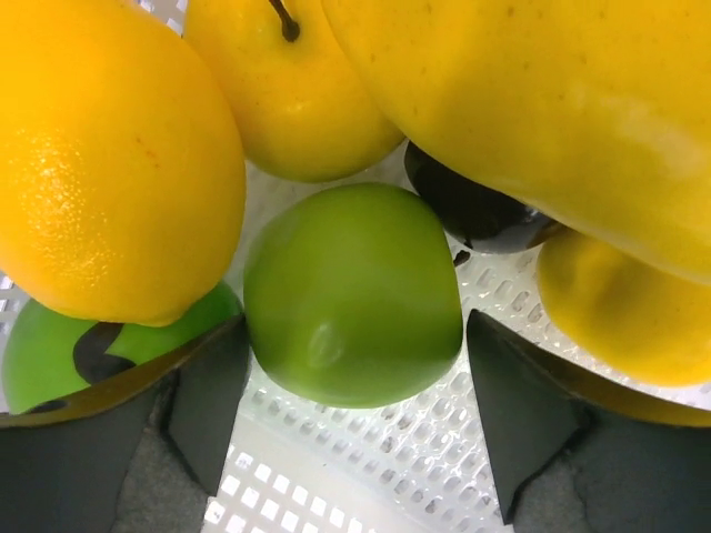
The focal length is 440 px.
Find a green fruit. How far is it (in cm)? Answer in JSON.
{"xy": [353, 311], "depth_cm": 12.0}
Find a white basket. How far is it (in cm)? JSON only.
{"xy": [401, 466], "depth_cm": 22.1}
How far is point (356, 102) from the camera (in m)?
0.121
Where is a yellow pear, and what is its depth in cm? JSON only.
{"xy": [312, 127], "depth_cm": 12.3}
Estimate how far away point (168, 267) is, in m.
0.103
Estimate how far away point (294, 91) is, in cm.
11.8
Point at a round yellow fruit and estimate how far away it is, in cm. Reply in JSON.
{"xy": [122, 160], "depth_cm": 9.0}
